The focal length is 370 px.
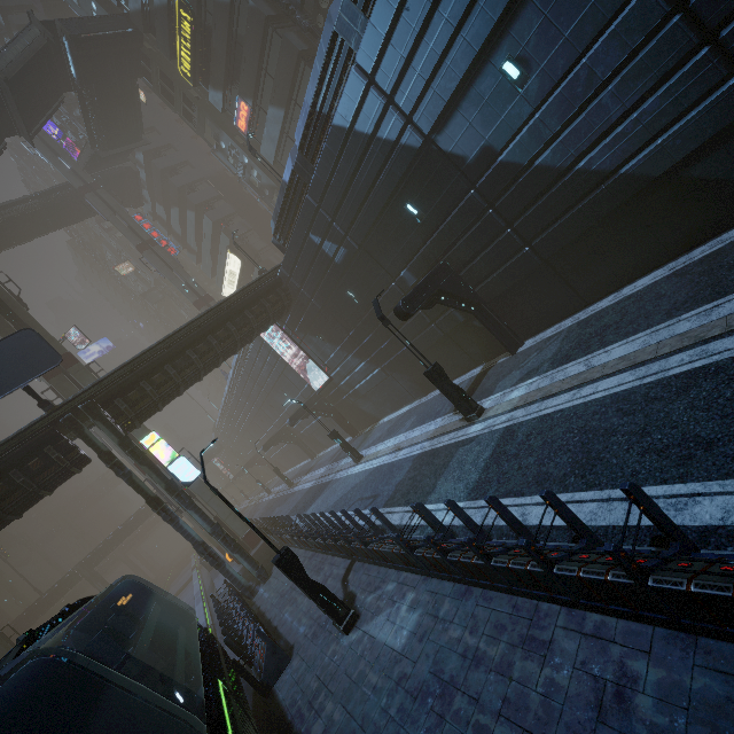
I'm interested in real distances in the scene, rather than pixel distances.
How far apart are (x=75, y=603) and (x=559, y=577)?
11.2m

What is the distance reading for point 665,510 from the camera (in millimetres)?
5172

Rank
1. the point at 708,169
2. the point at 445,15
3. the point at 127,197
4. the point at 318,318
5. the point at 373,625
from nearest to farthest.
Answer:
the point at 373,625
the point at 708,169
the point at 445,15
the point at 318,318
the point at 127,197

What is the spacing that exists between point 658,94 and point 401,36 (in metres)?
7.42

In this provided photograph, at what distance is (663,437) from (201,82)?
3963 centimetres

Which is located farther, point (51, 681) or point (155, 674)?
point (155, 674)

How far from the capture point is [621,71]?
30.2ft

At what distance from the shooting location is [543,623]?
5.28 m

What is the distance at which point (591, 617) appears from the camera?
4.83 m

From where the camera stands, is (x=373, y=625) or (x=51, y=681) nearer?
(x=51, y=681)

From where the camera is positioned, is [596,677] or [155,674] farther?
[155,674]

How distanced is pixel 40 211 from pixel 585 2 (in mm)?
53746

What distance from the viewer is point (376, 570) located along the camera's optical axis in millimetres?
10203

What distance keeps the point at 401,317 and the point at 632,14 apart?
949cm

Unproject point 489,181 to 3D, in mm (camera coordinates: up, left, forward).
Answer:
(6293, -4150, 12469)

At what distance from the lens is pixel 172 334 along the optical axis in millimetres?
18891

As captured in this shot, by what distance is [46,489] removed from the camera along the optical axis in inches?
646

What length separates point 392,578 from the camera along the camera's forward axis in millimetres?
9258

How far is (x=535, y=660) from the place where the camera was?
4965 mm

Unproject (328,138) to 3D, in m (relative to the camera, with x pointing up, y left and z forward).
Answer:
(9.42, 1.58, 15.11)

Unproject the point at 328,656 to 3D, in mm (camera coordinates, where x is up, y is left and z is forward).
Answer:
(-6923, 918, 8773)

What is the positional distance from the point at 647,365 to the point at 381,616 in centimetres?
820

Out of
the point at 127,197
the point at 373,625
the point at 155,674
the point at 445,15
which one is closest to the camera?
the point at 373,625
